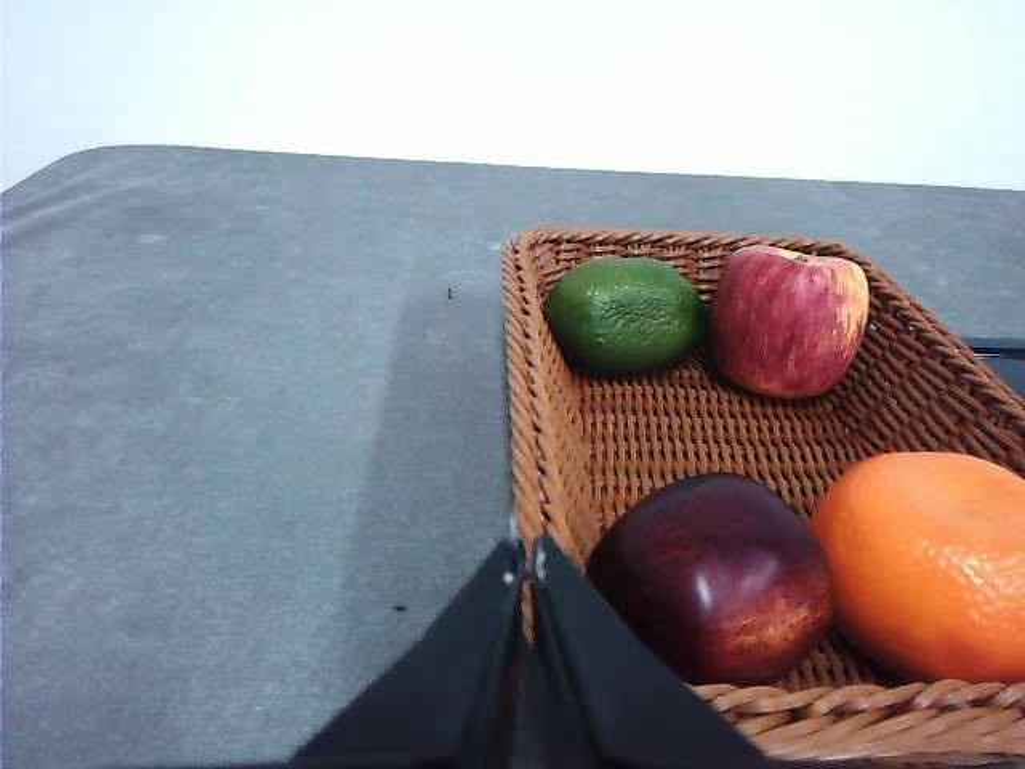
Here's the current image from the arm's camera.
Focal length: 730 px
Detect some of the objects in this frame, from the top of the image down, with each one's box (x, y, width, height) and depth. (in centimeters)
1. brown wicker basket: [503, 229, 522, 534], 31.9 cm
2. red apple: [709, 245, 161, 154], 32.6 cm
3. green avocado: [545, 256, 161, 117], 34.0 cm
4. orange fruit: [812, 452, 213, 230], 20.5 cm
5. red apple: [588, 474, 245, 210], 19.1 cm

